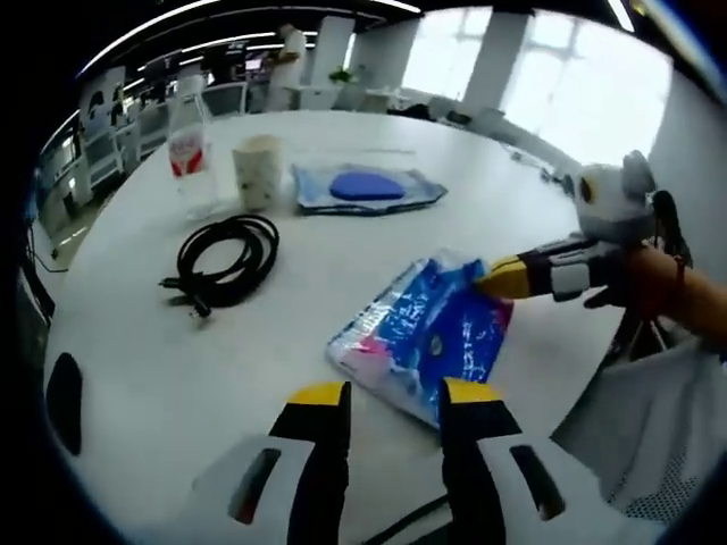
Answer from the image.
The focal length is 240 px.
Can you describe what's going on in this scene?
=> A gripper with yellow tips on the right is touching a shiny blue packet, while another pair of gripper jaws points in from the bottom edge. Nearby are a coiled black cable, a clear bottle, a cup and another packet with a blue oval on it. A person stands in the background of what looks like an office.
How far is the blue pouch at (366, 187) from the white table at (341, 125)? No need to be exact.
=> 49 centimetres
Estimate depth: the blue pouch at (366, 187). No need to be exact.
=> 32 centimetres
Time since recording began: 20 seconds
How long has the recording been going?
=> It has been going for 20 seconds.
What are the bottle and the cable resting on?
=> A white table
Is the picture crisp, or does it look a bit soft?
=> It looks rather soft and blurry, especially in the background.
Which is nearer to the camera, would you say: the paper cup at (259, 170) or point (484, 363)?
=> point (484, 363)
